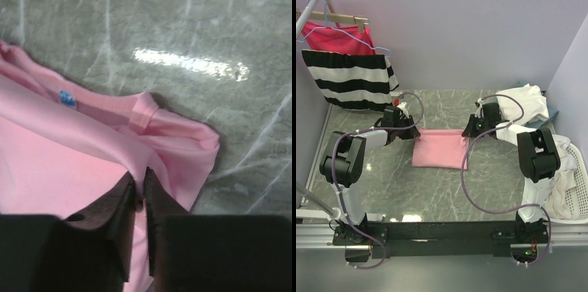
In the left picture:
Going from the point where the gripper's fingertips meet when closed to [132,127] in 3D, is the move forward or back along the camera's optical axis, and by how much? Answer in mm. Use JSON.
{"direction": "forward", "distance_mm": 23}

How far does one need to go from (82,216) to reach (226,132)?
0.334ft

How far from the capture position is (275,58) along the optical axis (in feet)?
0.403

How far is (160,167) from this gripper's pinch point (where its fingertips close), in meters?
0.013

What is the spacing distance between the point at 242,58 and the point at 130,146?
0.270 ft

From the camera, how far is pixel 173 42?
15.2cm

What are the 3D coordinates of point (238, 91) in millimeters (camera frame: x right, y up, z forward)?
(53, 32, 136)

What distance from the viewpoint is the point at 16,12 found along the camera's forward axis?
0.761 ft

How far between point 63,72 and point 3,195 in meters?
0.157

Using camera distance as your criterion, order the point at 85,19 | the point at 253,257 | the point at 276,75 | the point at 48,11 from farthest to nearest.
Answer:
the point at 48,11, the point at 85,19, the point at 276,75, the point at 253,257

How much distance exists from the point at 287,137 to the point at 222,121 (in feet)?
0.119

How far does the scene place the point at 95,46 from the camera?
7.35 inches

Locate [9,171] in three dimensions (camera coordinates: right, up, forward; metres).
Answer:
(-0.144, -0.027, 0.252)

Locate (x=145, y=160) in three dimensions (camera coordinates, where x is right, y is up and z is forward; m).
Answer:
(-0.001, -0.008, 0.143)

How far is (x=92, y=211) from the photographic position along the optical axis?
0.268ft

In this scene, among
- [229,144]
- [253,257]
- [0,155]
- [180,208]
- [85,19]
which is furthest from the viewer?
[0,155]

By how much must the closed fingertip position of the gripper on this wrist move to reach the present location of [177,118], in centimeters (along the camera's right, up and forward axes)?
(2.4, 3.5, 0.5)

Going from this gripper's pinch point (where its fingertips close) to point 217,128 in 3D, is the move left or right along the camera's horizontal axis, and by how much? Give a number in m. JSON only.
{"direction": "right", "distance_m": 0.047}

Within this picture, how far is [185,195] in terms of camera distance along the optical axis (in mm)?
161

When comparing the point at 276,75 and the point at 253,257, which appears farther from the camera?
the point at 276,75

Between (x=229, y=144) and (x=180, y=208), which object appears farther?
(x=229, y=144)

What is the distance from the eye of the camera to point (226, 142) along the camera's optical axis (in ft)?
0.476

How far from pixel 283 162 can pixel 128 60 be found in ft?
0.397

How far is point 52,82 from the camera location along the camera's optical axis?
8.51 inches

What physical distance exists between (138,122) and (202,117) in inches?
1.73

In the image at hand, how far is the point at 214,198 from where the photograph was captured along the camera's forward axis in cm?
15.6
